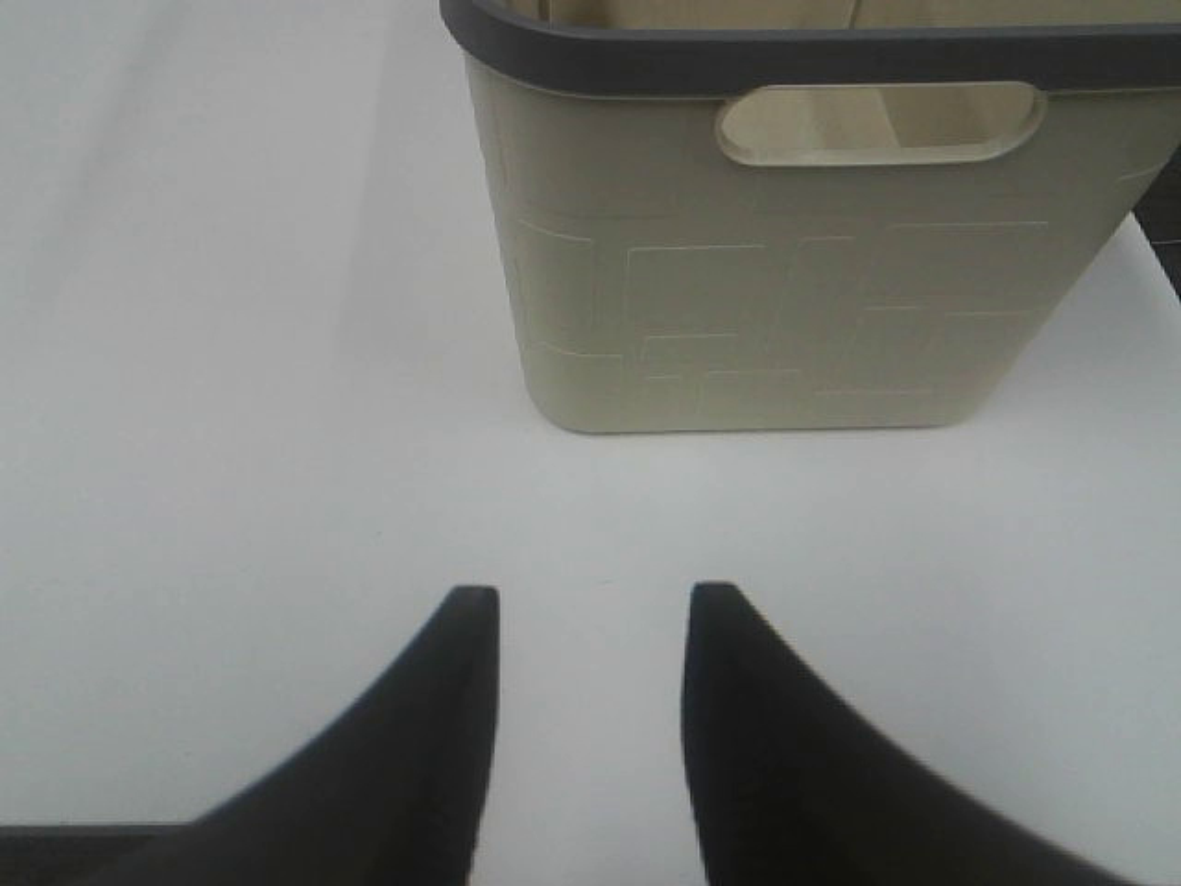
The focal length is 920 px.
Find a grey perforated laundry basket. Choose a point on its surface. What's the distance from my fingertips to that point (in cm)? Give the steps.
Where the fingertips would meet: at (592, 650), depth ~ 12.0 cm
Grey perforated laundry basket: at (814, 213), depth ~ 30.0 cm
Forward = object depth - fingertip depth = 30.0 - 12.0 = 18.0 cm
Right of the fingertips ~ 7.2 cm
Down from the fingertips ~ -9.5 cm
Straight-line distance = sqrt(forward**2 + right**2 + down**2) = sqrt(18.0**2 + 7.2**2 + (-9.5)**2) = 21.6 cm
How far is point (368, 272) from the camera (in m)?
0.48
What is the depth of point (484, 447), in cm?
41.6
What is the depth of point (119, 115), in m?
0.56
